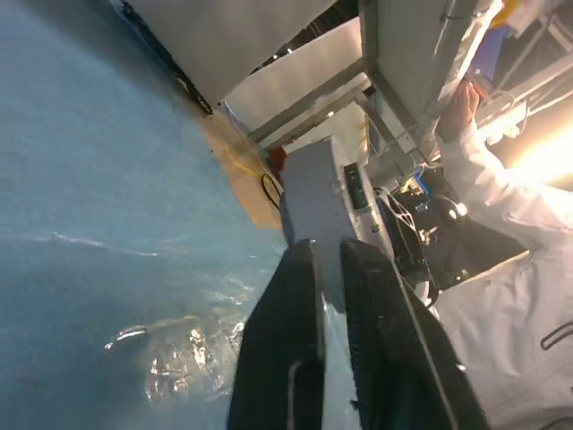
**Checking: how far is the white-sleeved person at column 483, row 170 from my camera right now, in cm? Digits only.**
77.1

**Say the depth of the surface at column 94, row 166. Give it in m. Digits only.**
0.273

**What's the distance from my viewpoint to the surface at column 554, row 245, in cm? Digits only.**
75.6

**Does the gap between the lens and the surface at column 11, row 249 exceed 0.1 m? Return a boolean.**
true

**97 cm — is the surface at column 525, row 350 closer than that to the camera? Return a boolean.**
true

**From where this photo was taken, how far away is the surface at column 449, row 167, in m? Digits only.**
0.803

